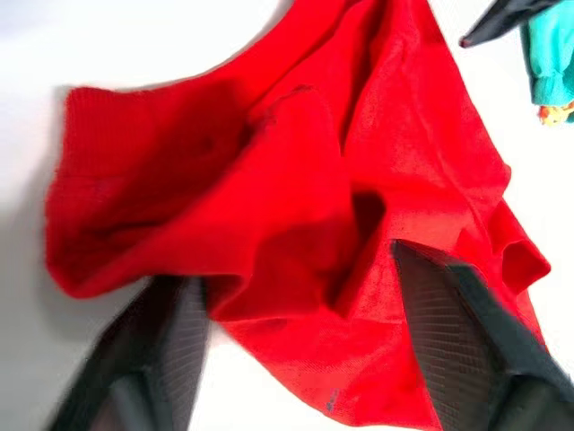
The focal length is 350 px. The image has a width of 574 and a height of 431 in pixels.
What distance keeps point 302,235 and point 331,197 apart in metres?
0.016

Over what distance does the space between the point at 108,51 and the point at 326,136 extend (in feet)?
0.209

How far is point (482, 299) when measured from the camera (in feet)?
0.217

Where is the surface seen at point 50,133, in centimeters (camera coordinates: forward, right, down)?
(7.5, -5.1, -1.7)

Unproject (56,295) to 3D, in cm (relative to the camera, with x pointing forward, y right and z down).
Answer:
(7.3, -4.8, 1.7)

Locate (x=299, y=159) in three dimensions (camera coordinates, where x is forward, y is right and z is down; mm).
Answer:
(104, 4, -16)

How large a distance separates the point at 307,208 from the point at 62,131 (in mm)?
65

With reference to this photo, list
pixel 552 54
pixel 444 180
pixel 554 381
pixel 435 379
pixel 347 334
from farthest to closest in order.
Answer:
1. pixel 552 54
2. pixel 444 180
3. pixel 347 334
4. pixel 435 379
5. pixel 554 381

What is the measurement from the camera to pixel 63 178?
76mm

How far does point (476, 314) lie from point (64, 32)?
106 mm

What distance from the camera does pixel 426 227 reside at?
135mm

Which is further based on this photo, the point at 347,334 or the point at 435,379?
the point at 347,334

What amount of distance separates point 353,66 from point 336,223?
2.54 inches

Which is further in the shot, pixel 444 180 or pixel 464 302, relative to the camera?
pixel 444 180

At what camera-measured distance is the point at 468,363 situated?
0.214 ft

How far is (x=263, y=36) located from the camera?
0.365 ft

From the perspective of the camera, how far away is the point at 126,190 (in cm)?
8.3

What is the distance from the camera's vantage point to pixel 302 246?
0.349 feet

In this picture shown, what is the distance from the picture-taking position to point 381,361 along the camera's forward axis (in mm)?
128

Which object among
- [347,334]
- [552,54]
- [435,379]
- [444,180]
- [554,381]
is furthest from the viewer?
[552,54]

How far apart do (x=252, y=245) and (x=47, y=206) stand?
0.046 meters

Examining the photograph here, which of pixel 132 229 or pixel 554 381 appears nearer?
pixel 554 381

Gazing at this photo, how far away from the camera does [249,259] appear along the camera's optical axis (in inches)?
3.49
